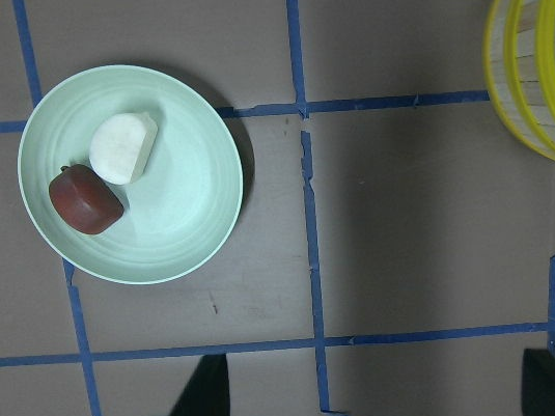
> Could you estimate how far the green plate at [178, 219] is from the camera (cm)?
46.4 cm
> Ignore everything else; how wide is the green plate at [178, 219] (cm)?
19.9 cm
